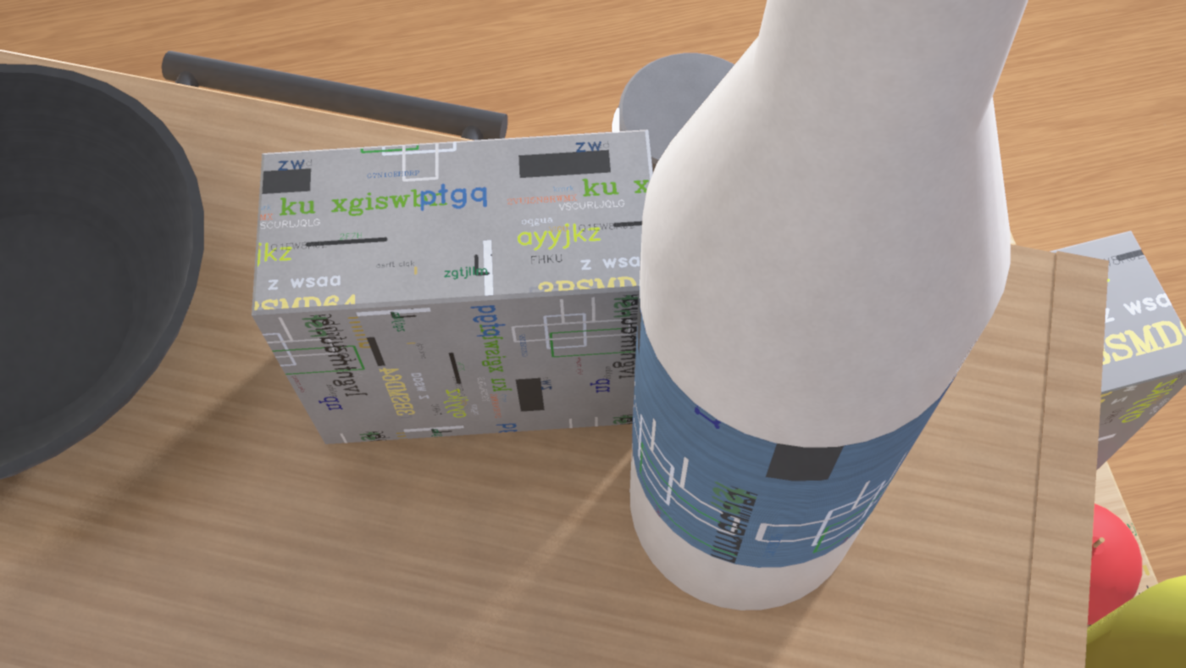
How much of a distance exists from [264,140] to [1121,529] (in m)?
0.492

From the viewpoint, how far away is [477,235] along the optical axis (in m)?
0.271

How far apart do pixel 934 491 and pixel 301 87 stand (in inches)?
10.44

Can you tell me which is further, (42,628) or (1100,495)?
(1100,495)

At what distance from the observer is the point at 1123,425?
58.5cm

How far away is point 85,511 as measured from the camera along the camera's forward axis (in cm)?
32.5

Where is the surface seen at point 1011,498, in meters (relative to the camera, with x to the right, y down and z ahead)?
(0.111, 0.043, 0.324)

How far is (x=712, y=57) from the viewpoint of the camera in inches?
26.96

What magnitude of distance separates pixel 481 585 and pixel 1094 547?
1.425ft

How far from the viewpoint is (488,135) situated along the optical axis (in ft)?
1.439

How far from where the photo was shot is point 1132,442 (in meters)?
1.698

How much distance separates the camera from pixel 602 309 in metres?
0.272

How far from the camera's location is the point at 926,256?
17.1 cm

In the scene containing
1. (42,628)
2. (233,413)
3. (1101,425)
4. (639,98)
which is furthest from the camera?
(639,98)

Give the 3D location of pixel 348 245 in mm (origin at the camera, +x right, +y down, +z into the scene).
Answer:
(-54, -20, 270)

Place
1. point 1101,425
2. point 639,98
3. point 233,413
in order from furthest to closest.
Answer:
point 639,98
point 1101,425
point 233,413

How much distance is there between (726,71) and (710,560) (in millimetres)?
448

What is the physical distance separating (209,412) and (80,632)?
6.5cm

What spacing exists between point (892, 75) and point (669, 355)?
77mm

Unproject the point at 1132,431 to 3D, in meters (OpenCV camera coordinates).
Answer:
(0.264, 0.048, 0.601)

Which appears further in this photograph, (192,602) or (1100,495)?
(1100,495)

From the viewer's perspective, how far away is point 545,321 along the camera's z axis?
10.84 inches
